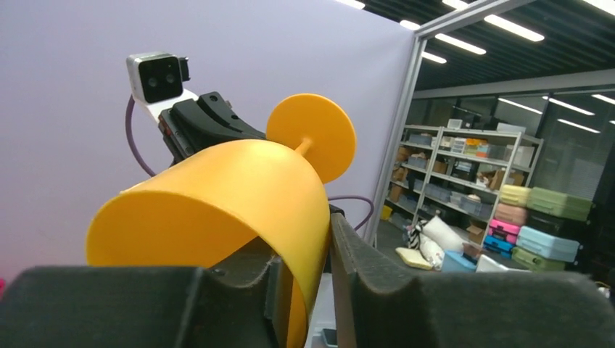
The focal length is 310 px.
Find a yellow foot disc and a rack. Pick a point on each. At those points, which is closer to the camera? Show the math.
Yellow foot disc: at (310, 127), depth: about 23.6 cm
Rack: at (518, 139), depth: about 374.3 cm
Compare the depths: 23.6 < 374.3
Answer: yellow foot disc
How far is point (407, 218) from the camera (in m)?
5.33
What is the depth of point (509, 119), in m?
4.32
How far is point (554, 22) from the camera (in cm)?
282.6
